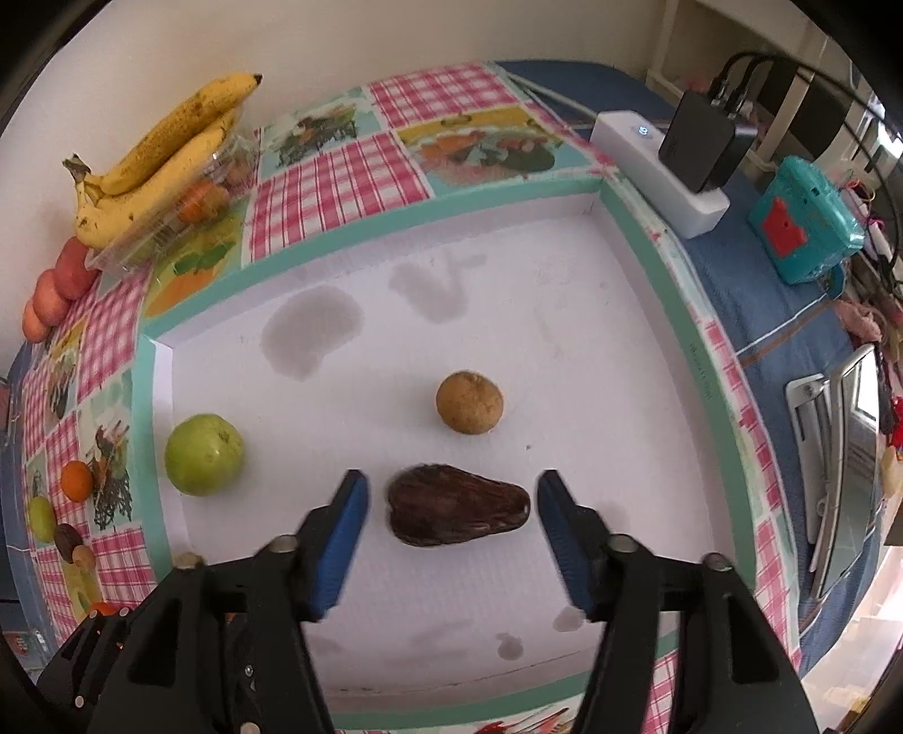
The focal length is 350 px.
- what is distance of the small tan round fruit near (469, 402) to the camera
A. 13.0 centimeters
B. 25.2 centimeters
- A
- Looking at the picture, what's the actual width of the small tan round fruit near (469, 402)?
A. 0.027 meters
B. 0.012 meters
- A
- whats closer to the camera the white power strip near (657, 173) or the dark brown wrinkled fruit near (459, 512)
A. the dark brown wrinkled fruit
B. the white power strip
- A
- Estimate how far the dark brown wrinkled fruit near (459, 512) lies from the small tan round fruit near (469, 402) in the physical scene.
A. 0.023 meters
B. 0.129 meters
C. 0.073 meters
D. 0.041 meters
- D
